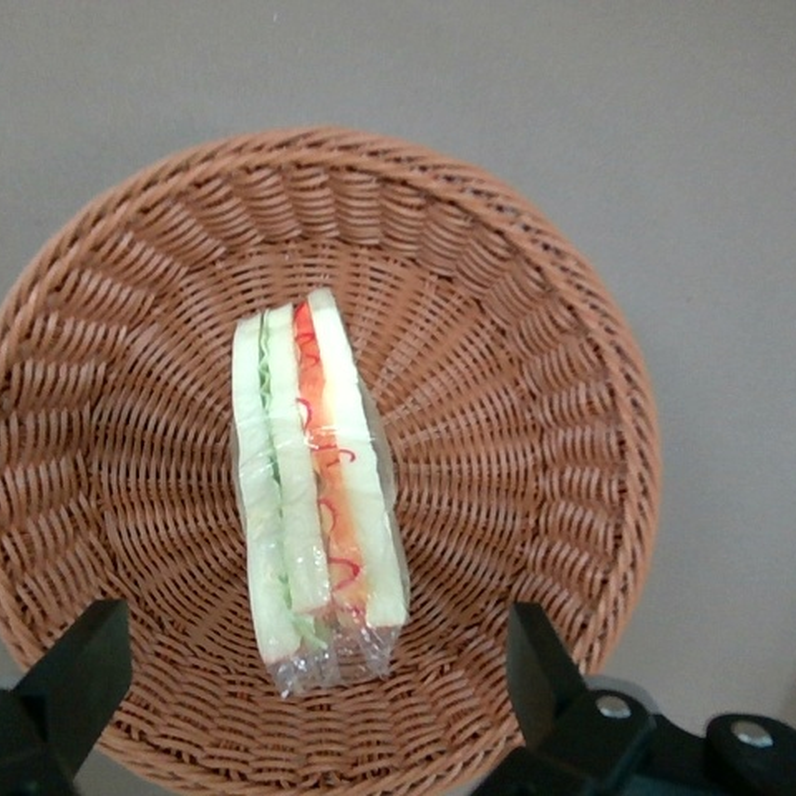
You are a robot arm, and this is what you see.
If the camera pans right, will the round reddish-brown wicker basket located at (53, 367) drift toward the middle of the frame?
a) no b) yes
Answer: a
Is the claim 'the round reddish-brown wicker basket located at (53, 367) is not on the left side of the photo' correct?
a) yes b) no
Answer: b
